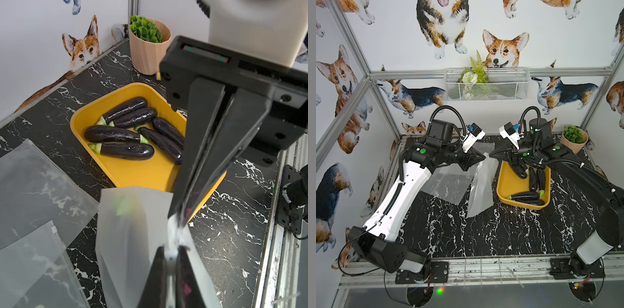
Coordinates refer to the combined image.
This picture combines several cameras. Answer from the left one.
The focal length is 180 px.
Should the TCP slide left or right to align with the yellow tray at (143, 170)? Tell me briefly. Left.
What distance is the yellow tray at (143, 170) from the camera at? Tell me briefly. 457 mm from the camera.
